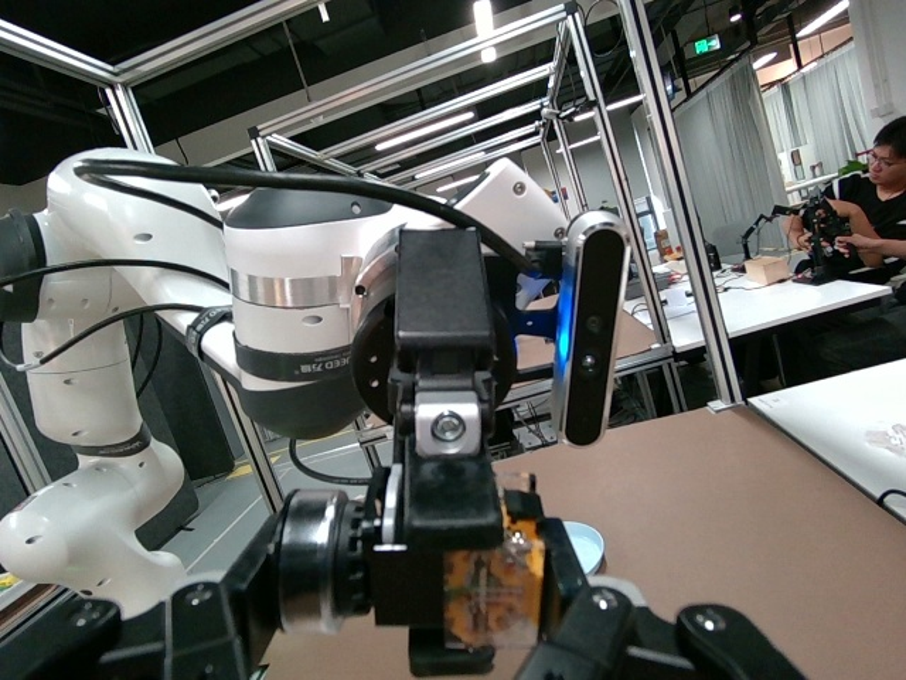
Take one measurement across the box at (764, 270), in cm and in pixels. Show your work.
Actual size ≈ 17.4 cm
Edge pixels: (746, 270), (787, 270)
Apparent size = 787 − 746 = 41 px
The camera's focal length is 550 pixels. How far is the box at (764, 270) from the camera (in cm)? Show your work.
Distance = focal length × actual size / apparent size = 550 × 17.4 / 41 = 233.4 cm
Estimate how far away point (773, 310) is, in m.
2.050
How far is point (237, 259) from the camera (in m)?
0.274
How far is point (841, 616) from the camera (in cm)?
61.0
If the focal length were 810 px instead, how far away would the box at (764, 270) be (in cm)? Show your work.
Distance = focal length × actual size / apparent size = 810 × 17.4 / 41 = 343.8 cm
